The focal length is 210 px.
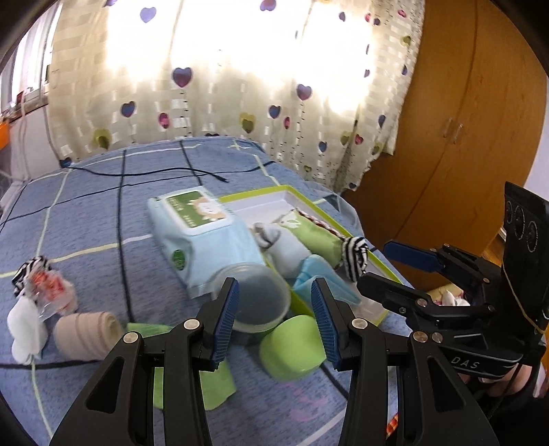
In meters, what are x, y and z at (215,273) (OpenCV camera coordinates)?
(-0.059, 0.044, 0.208)

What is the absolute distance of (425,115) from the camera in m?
0.66

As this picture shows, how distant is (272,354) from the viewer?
0.15 metres

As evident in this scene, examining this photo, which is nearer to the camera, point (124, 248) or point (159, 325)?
point (159, 325)

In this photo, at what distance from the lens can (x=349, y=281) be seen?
287 mm

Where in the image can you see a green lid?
(291, 346)

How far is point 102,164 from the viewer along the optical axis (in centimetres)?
37.6

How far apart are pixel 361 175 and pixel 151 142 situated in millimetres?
886

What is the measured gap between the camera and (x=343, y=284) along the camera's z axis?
0.23 m

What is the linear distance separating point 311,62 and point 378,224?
82.8cm

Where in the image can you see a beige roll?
(85, 334)

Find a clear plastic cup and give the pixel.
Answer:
[257, 298]

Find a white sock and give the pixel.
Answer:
(25, 329)

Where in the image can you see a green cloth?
(216, 387)

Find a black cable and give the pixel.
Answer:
[163, 171]

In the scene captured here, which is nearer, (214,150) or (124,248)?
(124,248)

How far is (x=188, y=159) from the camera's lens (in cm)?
47.6

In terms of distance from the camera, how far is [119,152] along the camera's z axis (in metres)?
0.42

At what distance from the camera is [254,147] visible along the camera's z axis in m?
0.60

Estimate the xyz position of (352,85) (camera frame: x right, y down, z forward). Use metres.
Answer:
(0.325, -0.589, 0.666)

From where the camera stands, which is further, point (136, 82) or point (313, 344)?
point (136, 82)

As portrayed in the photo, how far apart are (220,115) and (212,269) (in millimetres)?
542

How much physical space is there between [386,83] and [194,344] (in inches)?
40.28
